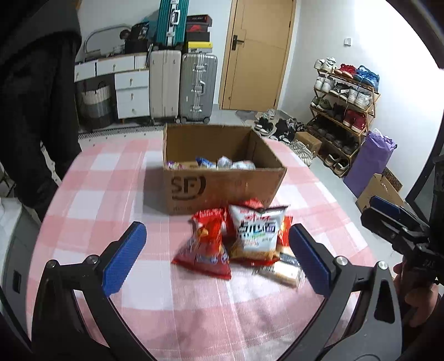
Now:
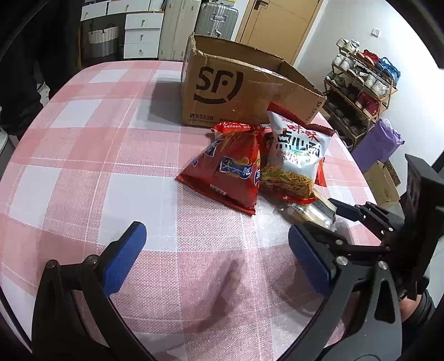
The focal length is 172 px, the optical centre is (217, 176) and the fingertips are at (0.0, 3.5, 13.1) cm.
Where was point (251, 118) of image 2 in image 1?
[223, 200]
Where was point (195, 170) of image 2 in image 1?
[182, 257]
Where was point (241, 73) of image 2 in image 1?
[202, 177]
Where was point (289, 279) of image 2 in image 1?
[264, 321]
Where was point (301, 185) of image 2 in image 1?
[262, 256]
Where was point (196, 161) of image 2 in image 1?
[181, 251]
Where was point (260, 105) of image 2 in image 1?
[227, 191]
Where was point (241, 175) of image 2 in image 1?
[211, 262]
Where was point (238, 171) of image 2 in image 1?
[208, 260]
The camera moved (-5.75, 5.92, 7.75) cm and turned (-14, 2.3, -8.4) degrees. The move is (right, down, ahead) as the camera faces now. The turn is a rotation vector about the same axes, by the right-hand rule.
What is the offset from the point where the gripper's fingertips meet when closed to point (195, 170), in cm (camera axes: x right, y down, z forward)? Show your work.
Match in image 1: (182, 257)
Lens distortion: too large to triangulate
Depth by eye: about 18.9 cm
Right of the camera = (x - centre x) * depth / focal length = (195 - 217) * 18.9 / 172 = -2.4 cm
Down from the camera = (y - centre y) * depth / focal length = (170 - 176) * 18.9 / 172 = -0.7 cm
Offset = (right, down, depth) - fingertips = (-2.4, -0.7, 18.9) - (0.0, 3.5, 13.1) = (-2.4, -4.2, 5.8) cm
If I closed now, would that point be between the fingertips? no
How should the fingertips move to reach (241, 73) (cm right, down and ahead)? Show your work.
Match in image 1: (202, 177)
Lens distortion: too large to triangulate
Depth by eye: about 19.1 cm
Right of the camera: about 3.0 cm
Down from the camera: about -13.4 cm
Offset = (right, down, depth) - fingertips = (3.0, -13.4, 19.1) - (0.0, 3.5, 13.1) = (3.0, -16.9, 6.0) cm
If I closed now, would that point be between the fingertips? no
